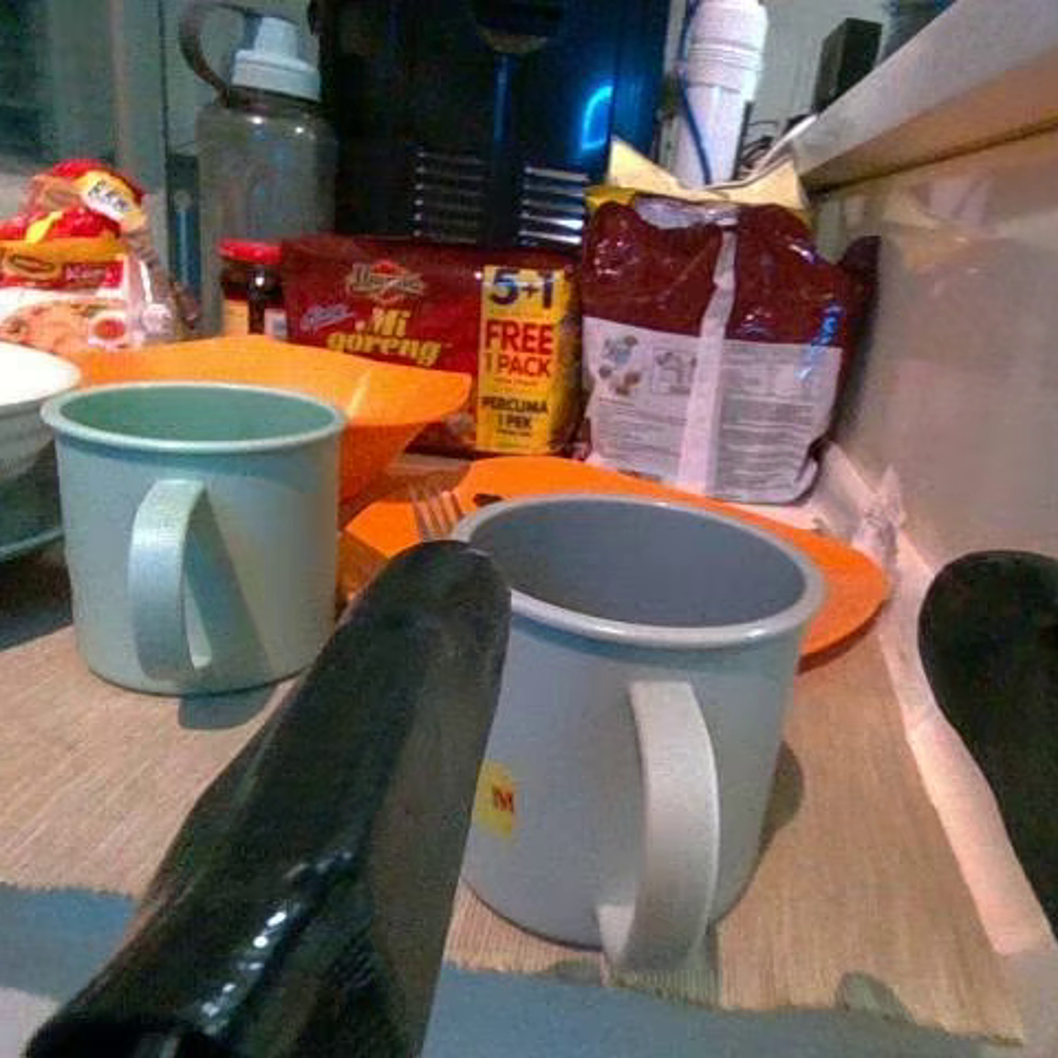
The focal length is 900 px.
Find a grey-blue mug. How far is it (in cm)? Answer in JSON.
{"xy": [620, 739], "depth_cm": 17.0}
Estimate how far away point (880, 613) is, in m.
0.349
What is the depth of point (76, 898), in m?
0.182
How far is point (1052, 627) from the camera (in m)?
0.081
